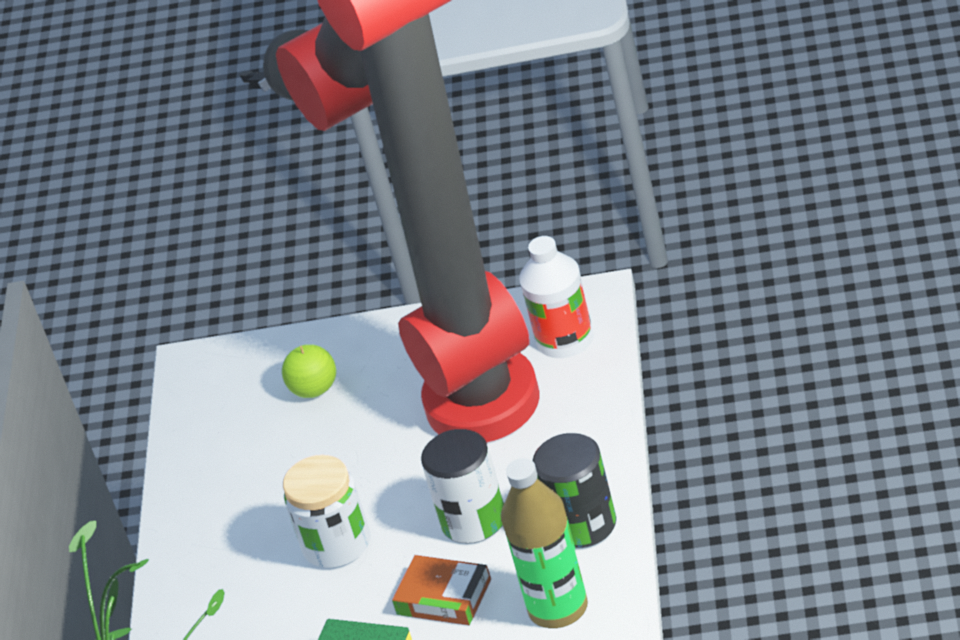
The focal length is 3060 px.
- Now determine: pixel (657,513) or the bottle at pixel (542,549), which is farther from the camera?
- Pixel (657,513)
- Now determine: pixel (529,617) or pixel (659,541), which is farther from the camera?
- Pixel (659,541)
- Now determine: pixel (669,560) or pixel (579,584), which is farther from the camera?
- Pixel (669,560)
